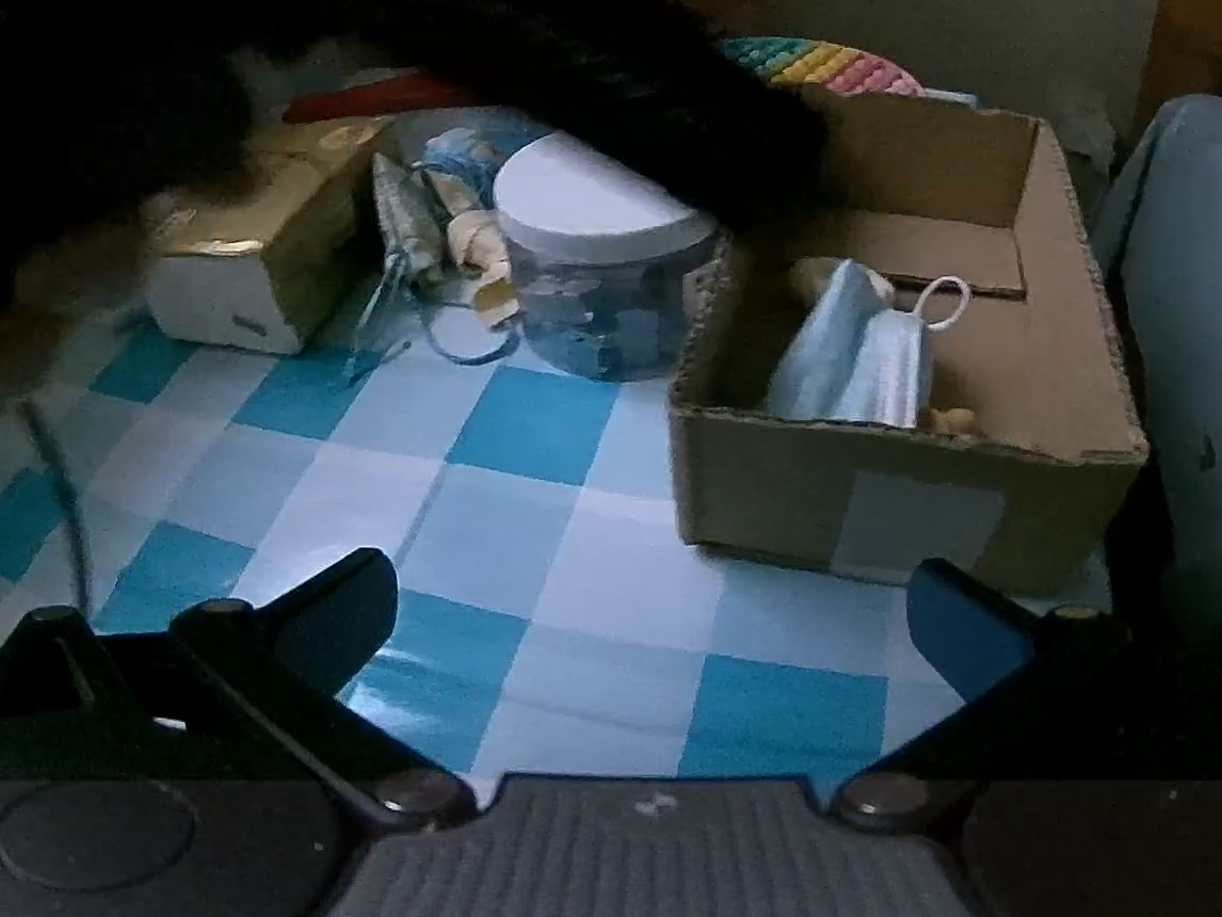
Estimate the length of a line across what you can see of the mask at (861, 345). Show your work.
Real size ≈ 4.7 cm
Endpoints: (805, 321), (930, 374)
Size in pixels = √((930 − 805)² + (374 − 321)²) = 136 px
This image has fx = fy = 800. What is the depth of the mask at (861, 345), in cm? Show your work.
Distance from the camera = focal length × real size ÷ size in pixels = 800 × 4.7 ÷ 136 = 27.6 cm
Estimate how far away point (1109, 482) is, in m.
0.185
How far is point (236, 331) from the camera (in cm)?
33.1
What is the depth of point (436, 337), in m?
0.340
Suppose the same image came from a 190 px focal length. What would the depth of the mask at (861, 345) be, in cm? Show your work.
Distance from the camera = focal length × real size ÷ size in pixels = 190 × 4.7 ÷ 136 = 6.6 cm
